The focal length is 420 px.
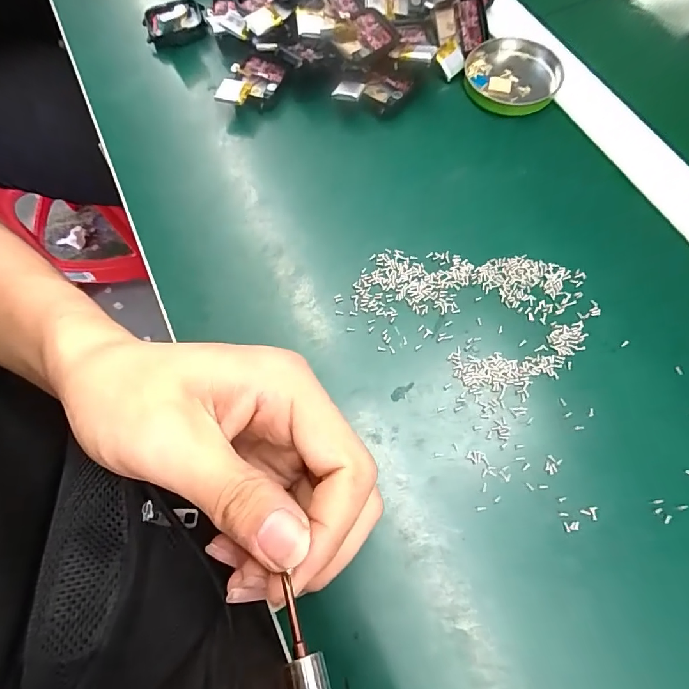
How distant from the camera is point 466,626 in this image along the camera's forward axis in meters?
0.185

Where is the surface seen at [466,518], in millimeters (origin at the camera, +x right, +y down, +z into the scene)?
(58, 83, 200)

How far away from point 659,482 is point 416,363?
129mm

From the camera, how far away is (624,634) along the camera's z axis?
181 mm

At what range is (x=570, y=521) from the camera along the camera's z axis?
0.197 metres

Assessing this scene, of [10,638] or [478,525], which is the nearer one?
[478,525]

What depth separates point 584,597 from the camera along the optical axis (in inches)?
7.34

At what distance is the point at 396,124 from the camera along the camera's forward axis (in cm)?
29.6

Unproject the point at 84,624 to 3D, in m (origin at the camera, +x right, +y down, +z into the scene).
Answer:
(-0.146, 0.157, 0.235)

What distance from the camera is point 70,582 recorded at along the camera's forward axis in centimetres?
24.4

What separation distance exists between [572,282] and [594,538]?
135 mm

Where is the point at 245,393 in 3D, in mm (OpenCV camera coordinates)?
(-32, 16, 135)

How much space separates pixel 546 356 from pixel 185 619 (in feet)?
0.918

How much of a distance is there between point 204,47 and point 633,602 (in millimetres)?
442

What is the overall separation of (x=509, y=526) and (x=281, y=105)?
0.297 metres

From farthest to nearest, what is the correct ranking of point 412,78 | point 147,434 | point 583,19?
point 583,19
point 412,78
point 147,434

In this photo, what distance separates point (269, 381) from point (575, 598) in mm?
170

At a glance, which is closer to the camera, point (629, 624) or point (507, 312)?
point (629, 624)

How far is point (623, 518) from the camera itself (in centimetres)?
19.6

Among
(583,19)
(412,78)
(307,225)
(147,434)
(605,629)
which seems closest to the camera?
(147,434)

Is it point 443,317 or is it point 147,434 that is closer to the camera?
point 147,434

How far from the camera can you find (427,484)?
20.6cm

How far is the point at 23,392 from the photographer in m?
0.287
